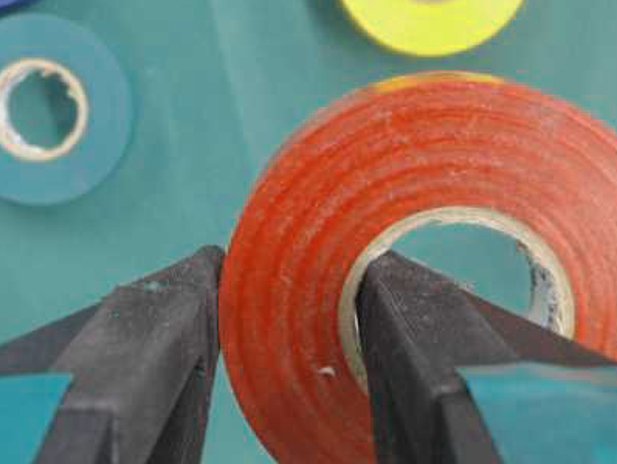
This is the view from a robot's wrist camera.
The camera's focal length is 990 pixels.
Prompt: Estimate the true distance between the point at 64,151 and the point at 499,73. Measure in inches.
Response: 7

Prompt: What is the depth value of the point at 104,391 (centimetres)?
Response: 9

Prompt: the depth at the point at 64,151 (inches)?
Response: 15

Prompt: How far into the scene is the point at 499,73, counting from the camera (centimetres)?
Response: 39

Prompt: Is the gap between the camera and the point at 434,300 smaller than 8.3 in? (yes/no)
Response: Yes

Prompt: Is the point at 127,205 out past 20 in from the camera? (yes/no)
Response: No

